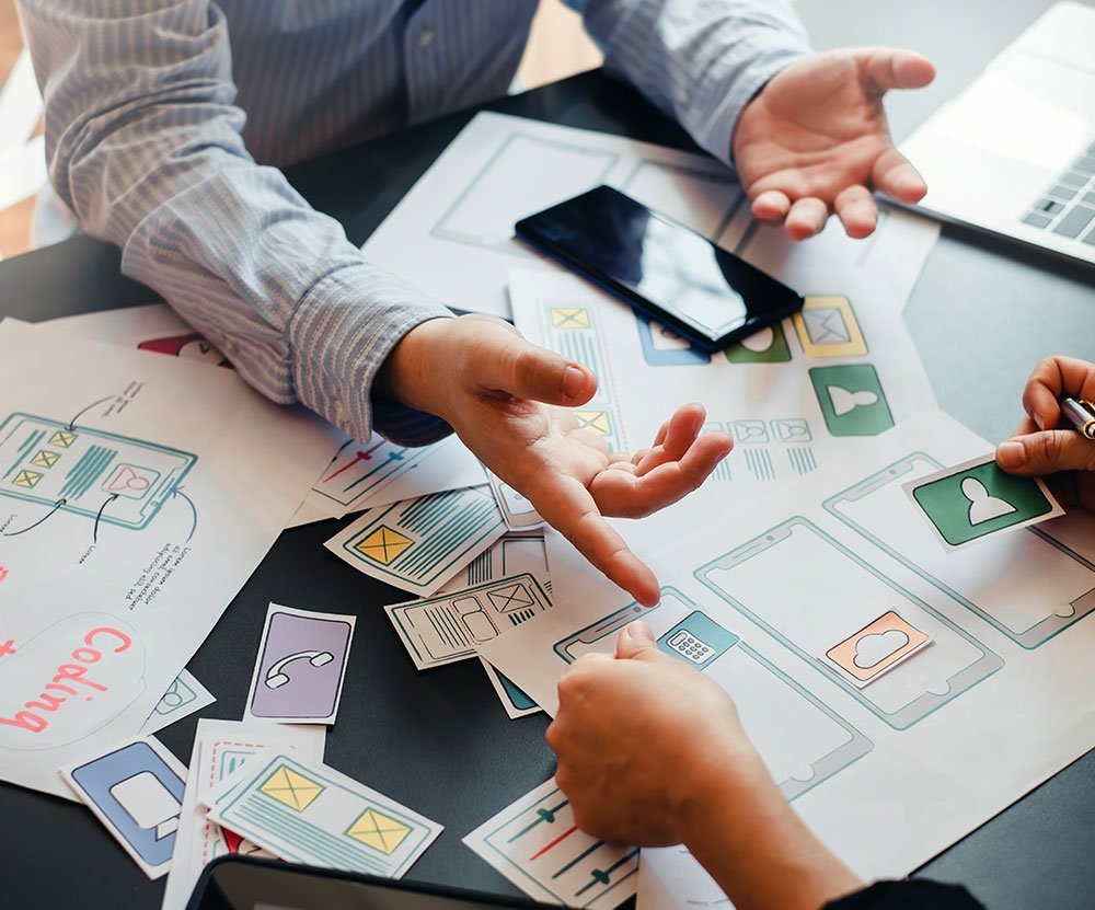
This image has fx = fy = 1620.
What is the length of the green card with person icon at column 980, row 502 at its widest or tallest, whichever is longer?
That's around 2.5 in.
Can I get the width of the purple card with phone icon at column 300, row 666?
Around 1.8 in across.
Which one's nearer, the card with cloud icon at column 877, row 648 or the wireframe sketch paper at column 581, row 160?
The card with cloud icon is in front.
